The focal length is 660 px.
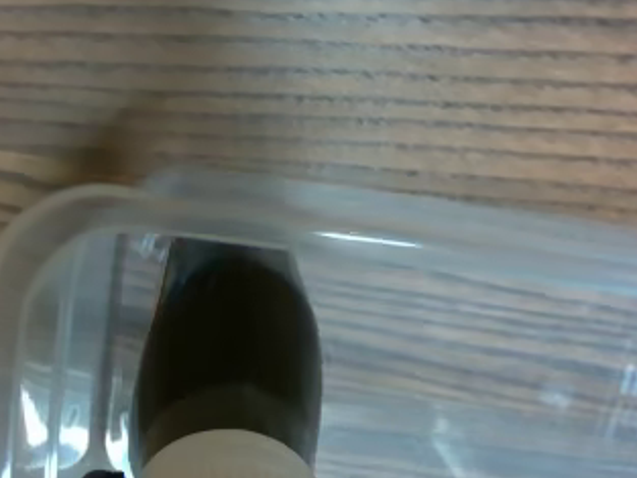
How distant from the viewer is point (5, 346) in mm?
196

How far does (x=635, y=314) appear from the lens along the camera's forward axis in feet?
0.743

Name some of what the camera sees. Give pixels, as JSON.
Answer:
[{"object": "dark white-capped bottle", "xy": [224, 348]}]

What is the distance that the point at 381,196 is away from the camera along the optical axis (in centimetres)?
20.4

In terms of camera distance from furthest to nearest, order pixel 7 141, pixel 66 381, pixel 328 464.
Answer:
pixel 328 464
pixel 66 381
pixel 7 141

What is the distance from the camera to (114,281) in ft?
0.654

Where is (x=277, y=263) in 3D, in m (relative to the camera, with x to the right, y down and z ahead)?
(-0.013, 0.008, 0.204)

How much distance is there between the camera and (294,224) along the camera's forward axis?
20.2cm

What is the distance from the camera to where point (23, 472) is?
0.208 meters

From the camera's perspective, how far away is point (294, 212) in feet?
0.658

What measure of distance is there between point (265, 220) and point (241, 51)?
0.161 ft

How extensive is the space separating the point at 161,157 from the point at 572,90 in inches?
4.75

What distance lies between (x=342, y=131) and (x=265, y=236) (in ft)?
0.126

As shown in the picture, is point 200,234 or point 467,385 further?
point 467,385

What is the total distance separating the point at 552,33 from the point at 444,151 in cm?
4.3

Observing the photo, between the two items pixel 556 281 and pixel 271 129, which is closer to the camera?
pixel 271 129

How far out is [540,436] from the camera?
0.233m

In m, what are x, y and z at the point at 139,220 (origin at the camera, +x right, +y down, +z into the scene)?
(-0.054, -0.006, 0.195)
